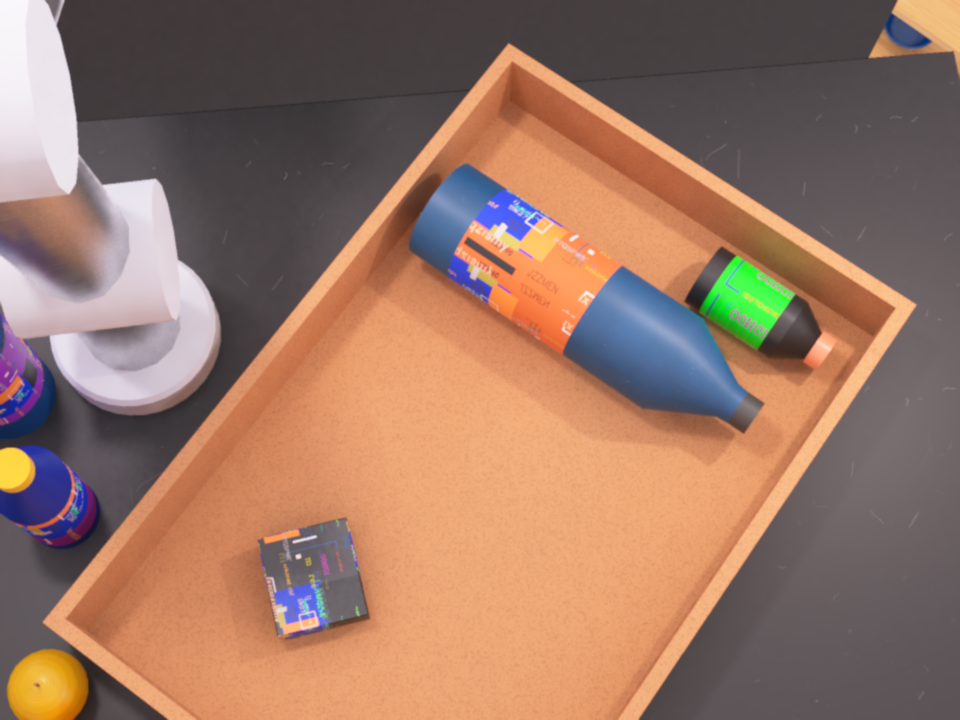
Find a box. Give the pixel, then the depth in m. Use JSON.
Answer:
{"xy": [313, 579], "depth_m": 1.190}

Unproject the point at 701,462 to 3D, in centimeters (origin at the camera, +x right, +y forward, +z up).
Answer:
(18.2, 125.0, -8.4)

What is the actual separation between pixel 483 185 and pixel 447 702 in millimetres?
413

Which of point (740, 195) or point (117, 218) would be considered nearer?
point (117, 218)

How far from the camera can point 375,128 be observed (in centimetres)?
134.3

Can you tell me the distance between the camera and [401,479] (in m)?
1.243

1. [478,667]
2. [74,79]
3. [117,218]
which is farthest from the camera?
[74,79]

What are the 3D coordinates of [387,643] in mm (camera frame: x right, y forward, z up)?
(-73, 1203, -224)

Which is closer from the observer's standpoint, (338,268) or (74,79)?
(338,268)

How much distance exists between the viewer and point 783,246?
1.250m

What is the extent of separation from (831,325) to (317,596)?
1.593ft

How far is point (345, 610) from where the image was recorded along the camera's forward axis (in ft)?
3.882

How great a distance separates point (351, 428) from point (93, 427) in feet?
0.700

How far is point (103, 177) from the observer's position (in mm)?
1326

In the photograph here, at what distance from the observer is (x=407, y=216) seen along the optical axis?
1286mm

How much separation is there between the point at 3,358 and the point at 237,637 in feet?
0.930

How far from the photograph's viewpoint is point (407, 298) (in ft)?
4.236

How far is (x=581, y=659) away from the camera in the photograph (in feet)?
3.937
